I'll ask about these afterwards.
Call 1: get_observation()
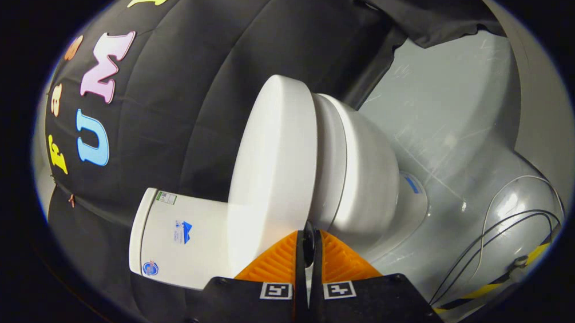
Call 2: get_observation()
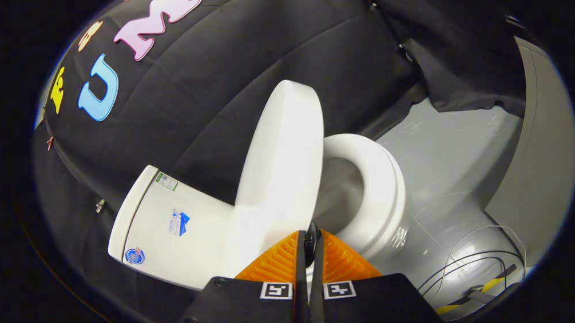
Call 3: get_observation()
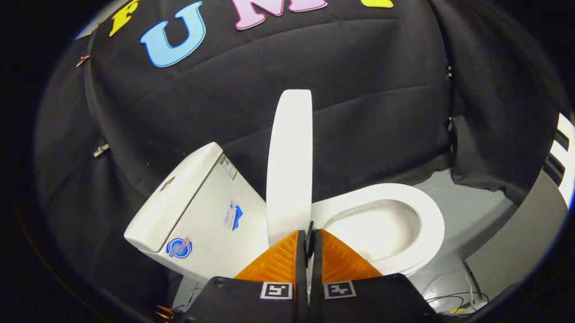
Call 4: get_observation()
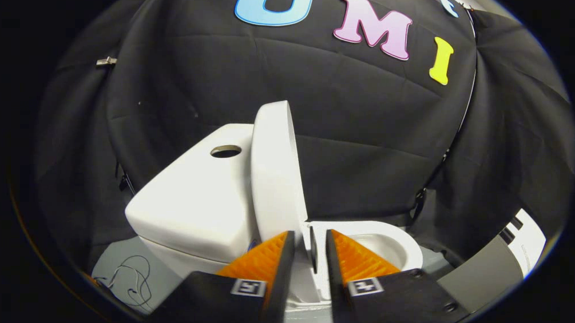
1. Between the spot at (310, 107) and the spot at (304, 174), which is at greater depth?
spot at (304, 174)
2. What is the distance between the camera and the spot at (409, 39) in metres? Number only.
0.51
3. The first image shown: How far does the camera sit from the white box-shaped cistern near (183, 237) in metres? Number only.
0.41
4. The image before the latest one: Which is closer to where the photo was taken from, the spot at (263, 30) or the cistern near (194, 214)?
cistern near (194, 214)
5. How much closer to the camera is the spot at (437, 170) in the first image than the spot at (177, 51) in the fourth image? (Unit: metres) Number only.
0.09
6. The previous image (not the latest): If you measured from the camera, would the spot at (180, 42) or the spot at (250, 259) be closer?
spot at (250, 259)
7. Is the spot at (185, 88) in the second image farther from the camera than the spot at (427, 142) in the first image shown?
Yes
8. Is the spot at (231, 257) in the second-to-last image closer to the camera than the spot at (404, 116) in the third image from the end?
Yes
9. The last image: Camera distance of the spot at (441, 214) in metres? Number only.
0.87
